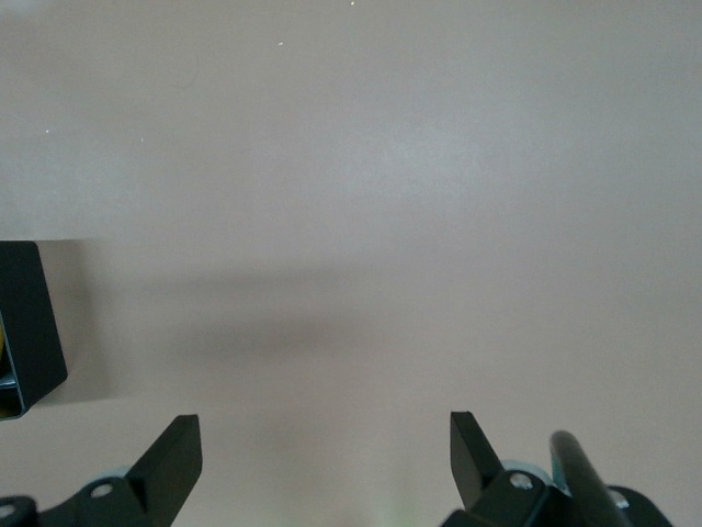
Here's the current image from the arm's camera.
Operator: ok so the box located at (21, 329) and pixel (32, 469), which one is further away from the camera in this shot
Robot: pixel (32, 469)
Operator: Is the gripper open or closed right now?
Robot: It is open.
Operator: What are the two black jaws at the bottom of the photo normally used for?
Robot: They are normally used to grip and hold objects.
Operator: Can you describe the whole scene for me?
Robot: A mostly bare, pale grey surface fills the view, with soft reflections and shadows on it. Black gripper parts reach in from the bottom edge on both sides. At the left edge, part of a dark, box-like object with a bit of yellow inside is visible.
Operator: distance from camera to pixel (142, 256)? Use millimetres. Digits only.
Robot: 624
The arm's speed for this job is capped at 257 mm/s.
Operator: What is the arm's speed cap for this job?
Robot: 257 mm/s
